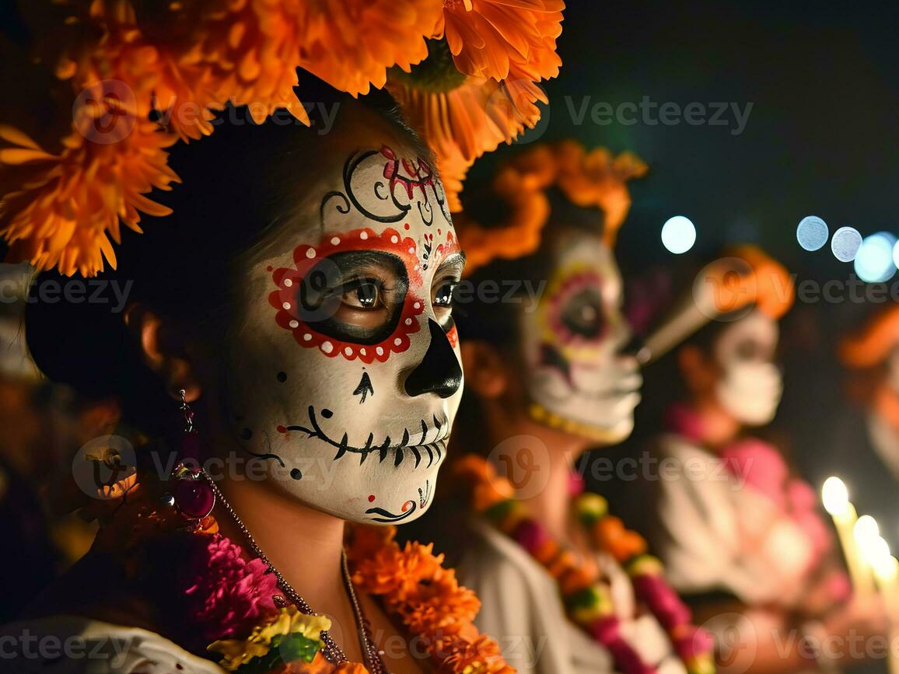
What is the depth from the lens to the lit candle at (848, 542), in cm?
211.1
